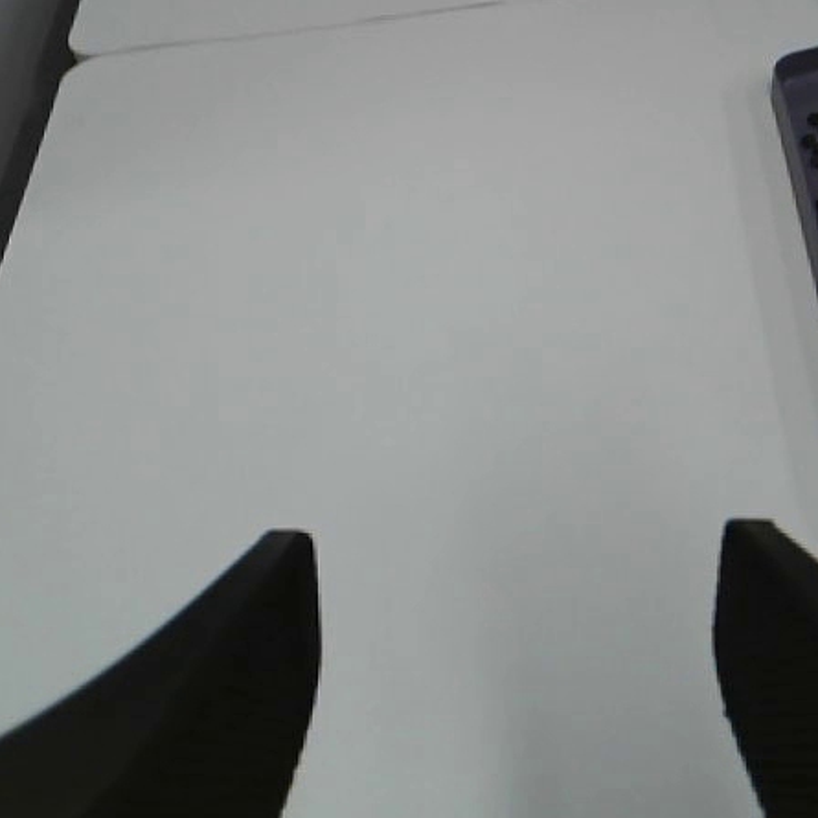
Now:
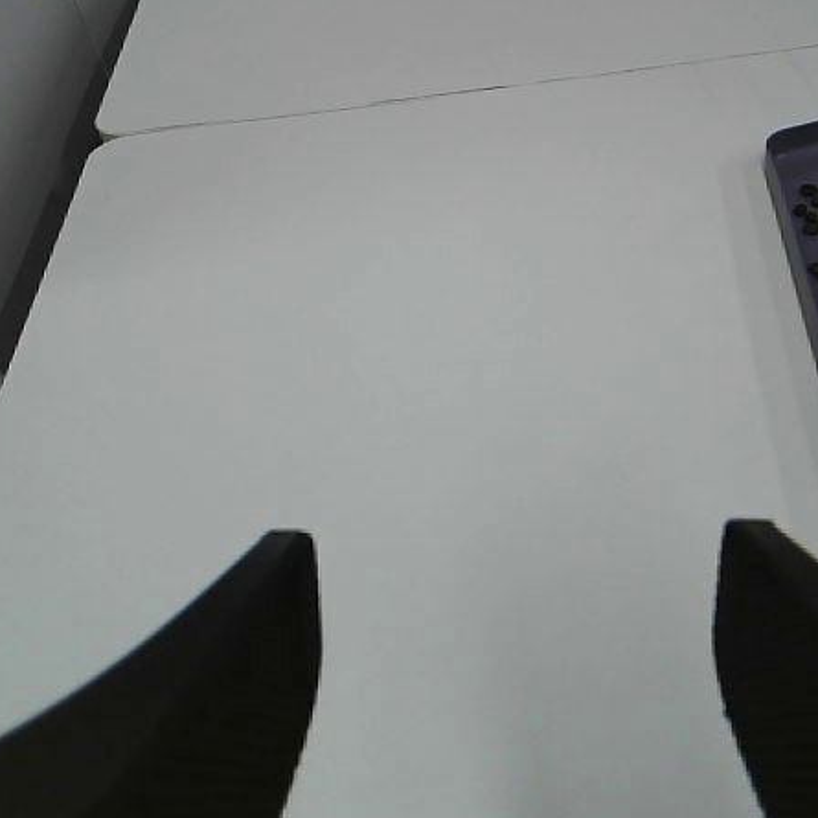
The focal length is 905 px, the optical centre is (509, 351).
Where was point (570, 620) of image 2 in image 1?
[567, 571]
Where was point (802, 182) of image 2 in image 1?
[810, 111]
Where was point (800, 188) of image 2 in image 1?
[808, 117]
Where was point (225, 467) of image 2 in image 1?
[213, 412]
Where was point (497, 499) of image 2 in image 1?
[492, 446]
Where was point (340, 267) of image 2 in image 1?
[328, 201]
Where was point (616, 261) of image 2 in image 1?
[616, 196]
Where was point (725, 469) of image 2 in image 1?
[725, 416]
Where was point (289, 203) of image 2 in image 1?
[273, 130]
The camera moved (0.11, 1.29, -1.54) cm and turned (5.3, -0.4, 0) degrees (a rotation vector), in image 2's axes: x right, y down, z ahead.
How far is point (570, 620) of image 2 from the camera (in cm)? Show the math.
Same point in image 1: (567, 571)
Lens distortion: small
Without the rotation = (567, 571) rotated by (-5.3, 0.4, 0) degrees = (575, 662)
Disparity in y = 662 − 620 = 42 px
Pixels from centre = 662 − 351 = 311 px
Depth = (focal length × move down − pixels from centre × move ahead) / disparity = (905 × 1.29 − 311 × (-1.54)) / 42 = (1167.45 − (-478.94)) / 42 = 1646.39 / 42 = 39.2 cm
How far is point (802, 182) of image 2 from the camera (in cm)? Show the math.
Same point in image 1: (810, 111)
Lens distortion: small
Without the rotation = (810, 111) rotated by (-5.3, 0.4, 0) degrees = (811, 198)
Disparity in y = 198 − 182 = 16 px
Pixels from centre = 198 − 351 = -153 px
Depth = (focal length × move down − pixels from centre × move ahead) / disparity = (905 × 1.29 − (-153) × (-1.54)) / 16 = (1167.45 − 235.62) / 16 = 931.83 / 16 = 58.2 cm
